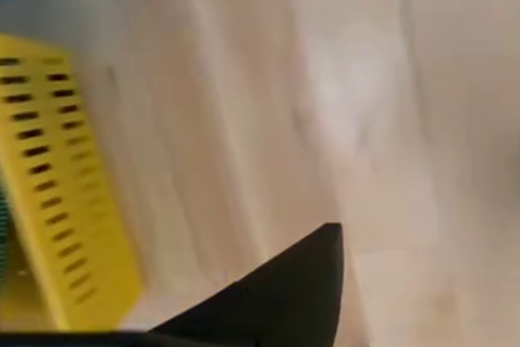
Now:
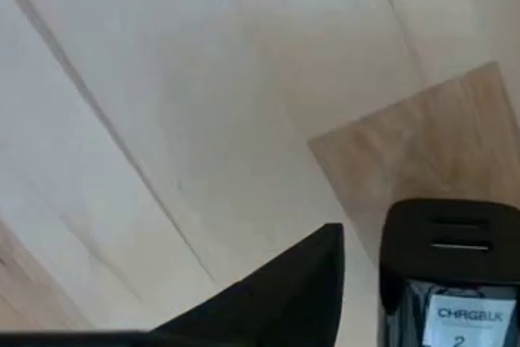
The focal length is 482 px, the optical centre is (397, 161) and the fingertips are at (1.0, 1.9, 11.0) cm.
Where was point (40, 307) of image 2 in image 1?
[305, 165]
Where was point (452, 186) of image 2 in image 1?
out of view
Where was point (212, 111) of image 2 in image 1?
[482, 68]
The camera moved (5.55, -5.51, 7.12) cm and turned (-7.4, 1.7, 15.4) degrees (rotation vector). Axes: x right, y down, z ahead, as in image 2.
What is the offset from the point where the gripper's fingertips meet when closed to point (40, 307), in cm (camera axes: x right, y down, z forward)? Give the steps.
In image 1: (305, 165)
Lens distortion: small
Corrected for the turn = (305, 165) rotated by (7.4, -1.7, -15.4) degrees = (286, 130)
Disparity in x = 286 − 40 = 246 px
Pixels from centre = 286 − 397 = -111 px
Depth = (focal length × move right − pixels from centre × move ahead) / disparity = (482 × 5.55 − (-111) × 7.12) / 246 = (2675.1 − (-790.32)) / 246 = 3465.42 / 246 = 14.1 cm
Right of the camera ≈ -10.6 cm
Down from the camera ≈ 4.3 cm
Offset = (right, down, depth) − fingertips = (-10.6, 4.3, 14.1) − (1.0, 1.9, 11.0) = (-11.6, 2.4, 3.1) cm
Between the fingers? no
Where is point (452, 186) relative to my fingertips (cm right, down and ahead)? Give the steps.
In image 1: out of view, so can't triangulate
Estimated depth ≈ 11.3 cm
Right of the camera = (x − centre x) × depth / focal length = (452 − 397) × 11.3 / 482 = 1.3 cm
Down from the camera = (y − centre y) × depth / focal length = (186 − 161) × 11.3 / 482 = 0.6 cm
Offset = (right, down, depth) − fingertips = (1.3, 0.6, 11.3) − (1.0, 1.9, 11.0) = (0.3, -1.3, 0.3) cm
Between the fingers? maybe
